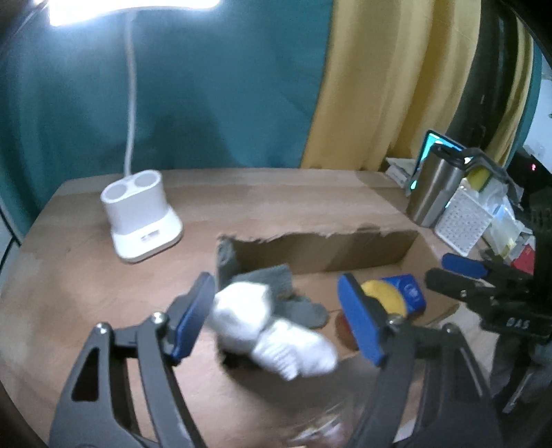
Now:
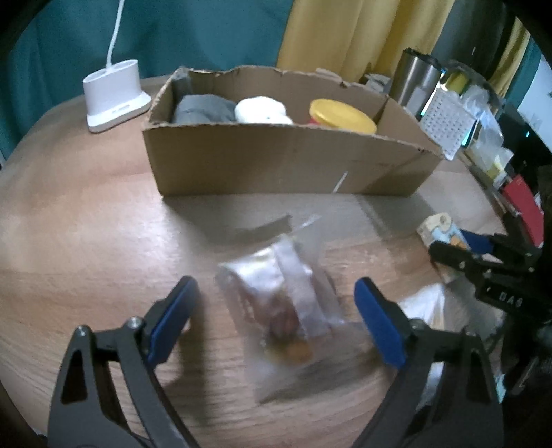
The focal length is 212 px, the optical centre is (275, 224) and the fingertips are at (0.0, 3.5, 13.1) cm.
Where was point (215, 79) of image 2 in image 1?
[258, 246]
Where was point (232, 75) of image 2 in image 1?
[275, 242]
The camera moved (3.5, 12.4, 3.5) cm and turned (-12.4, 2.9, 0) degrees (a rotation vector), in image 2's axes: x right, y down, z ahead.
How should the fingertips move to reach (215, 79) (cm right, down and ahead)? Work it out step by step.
Match in image 1: (258, 246)
Lens distortion: too large to triangulate
Estimated depth ≈ 17.1 cm
Right of the camera ≈ -6.1 cm
Down from the camera ≈ -14.7 cm
From the fingertips = (right, down, depth) − fingertips = (-6.1, -14.7, 17.1) − (0.0, 3.5, 13.1) = (-6.1, -18.2, 4.0) cm
Between the fingers? no
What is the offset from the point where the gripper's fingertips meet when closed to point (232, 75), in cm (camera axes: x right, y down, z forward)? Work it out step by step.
Match in image 1: (275, 242)
Lens distortion: too large to triangulate
Estimated depth ≈ 17.2 cm
Right of the camera ≈ -4.4 cm
Down from the camera ≈ -15.1 cm
From the fingertips = (right, down, depth) − fingertips = (-4.4, -15.1, 17.2) − (0.0, 3.5, 13.1) = (-4.4, -18.6, 4.1) cm
Between the fingers? no
